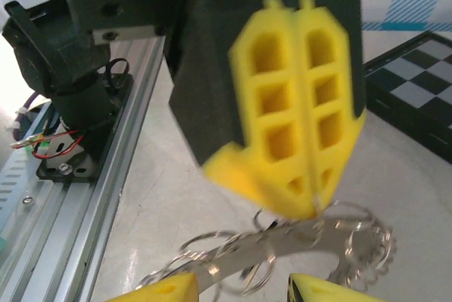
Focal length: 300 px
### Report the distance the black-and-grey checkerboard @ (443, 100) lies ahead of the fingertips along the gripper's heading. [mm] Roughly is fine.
302 mm

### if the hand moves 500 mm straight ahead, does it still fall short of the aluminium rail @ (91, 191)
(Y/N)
N

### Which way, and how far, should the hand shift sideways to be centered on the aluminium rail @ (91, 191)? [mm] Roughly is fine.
169 mm left

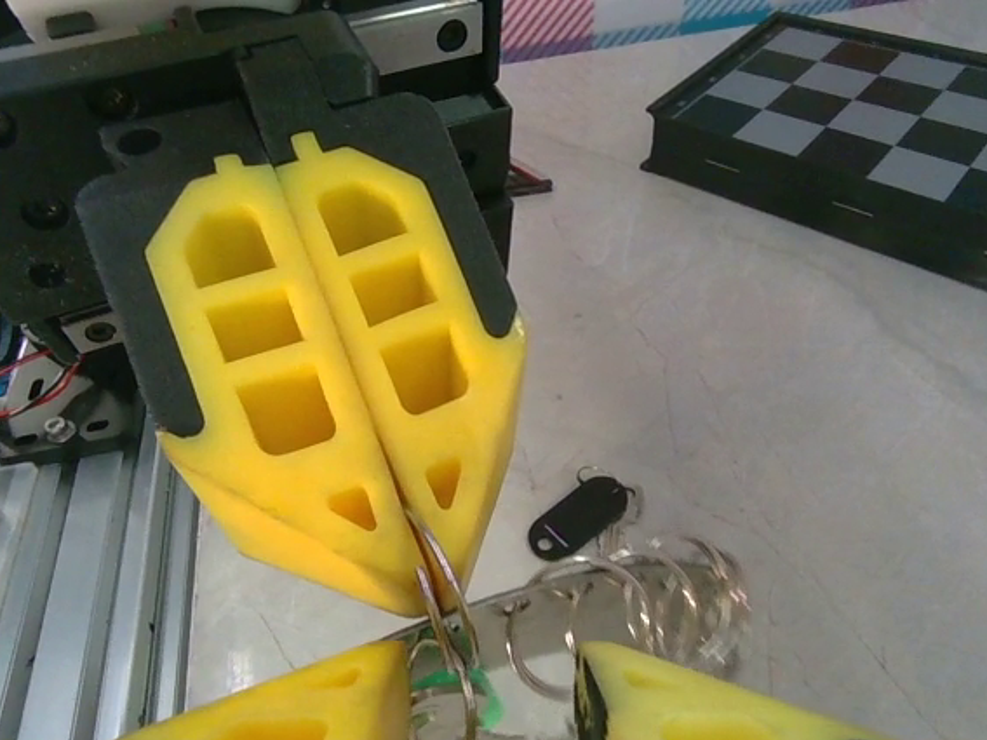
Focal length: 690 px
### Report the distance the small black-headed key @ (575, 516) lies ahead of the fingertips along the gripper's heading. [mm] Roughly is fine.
174 mm

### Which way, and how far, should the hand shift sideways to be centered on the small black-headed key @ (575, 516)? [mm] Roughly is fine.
37 mm right

